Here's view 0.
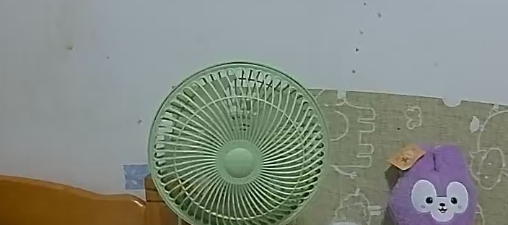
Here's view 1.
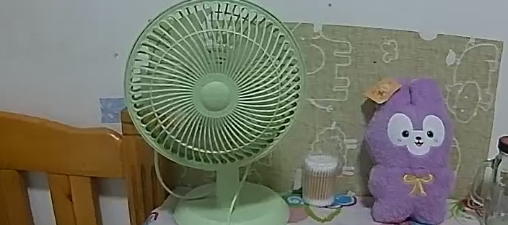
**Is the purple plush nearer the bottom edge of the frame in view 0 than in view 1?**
Yes

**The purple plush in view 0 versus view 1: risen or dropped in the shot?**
Dropped

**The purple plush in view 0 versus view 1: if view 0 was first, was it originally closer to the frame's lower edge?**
Yes

